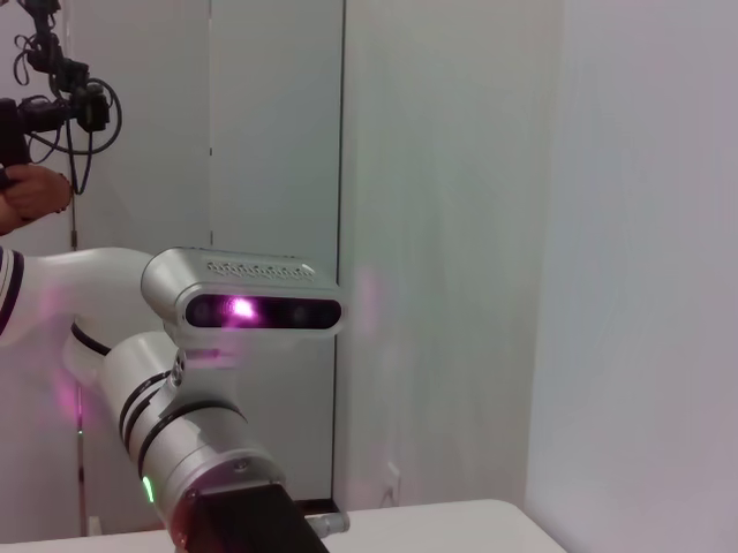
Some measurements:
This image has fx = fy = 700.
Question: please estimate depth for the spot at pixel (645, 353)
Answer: I'd say 0.65 m.

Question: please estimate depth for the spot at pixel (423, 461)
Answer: I'd say 1.57 m.

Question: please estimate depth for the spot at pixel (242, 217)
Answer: I'd say 2.17 m.

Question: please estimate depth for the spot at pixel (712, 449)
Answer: I'd say 0.57 m.

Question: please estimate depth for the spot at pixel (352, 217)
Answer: I'd say 2.11 m.

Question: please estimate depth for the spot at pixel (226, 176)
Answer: I'd say 2.14 m.

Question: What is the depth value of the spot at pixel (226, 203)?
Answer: About 2.15 m from the camera.

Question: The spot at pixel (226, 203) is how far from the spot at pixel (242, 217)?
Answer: Close to 0.06 m.

